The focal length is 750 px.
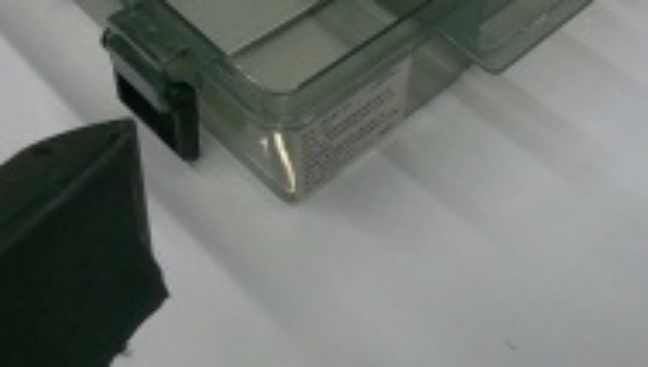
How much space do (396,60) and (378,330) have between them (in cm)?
5.8

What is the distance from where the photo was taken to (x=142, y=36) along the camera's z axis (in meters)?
0.164

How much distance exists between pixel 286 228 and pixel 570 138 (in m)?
0.077

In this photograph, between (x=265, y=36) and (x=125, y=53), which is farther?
(x=265, y=36)

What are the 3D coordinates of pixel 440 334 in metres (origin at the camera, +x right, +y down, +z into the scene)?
(0.025, 0.032, 0.161)

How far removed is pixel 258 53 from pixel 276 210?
49mm

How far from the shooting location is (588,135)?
0.622 ft

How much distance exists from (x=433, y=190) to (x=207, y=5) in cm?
7.2

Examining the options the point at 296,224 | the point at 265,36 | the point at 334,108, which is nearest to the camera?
the point at 334,108

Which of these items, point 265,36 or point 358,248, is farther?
point 265,36

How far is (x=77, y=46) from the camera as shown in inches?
8.22

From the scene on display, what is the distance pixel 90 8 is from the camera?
0.207 meters

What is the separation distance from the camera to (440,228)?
0.175 m

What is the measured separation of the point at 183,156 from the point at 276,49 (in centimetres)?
4.3

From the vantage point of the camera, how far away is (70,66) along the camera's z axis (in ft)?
0.672

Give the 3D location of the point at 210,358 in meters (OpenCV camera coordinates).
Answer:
(-0.022, 0.035, 0.160)

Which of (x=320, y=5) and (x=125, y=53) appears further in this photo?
(x=320, y=5)

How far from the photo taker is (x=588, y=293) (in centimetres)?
16.5

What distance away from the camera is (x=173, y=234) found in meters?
0.176

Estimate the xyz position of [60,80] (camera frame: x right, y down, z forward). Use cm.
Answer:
(-6.7, -2.7, 20.2)

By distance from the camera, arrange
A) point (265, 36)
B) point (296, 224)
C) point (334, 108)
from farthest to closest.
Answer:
1. point (265, 36)
2. point (296, 224)
3. point (334, 108)

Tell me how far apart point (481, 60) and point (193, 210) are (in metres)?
0.075

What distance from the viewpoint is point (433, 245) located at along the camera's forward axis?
17.3 centimetres
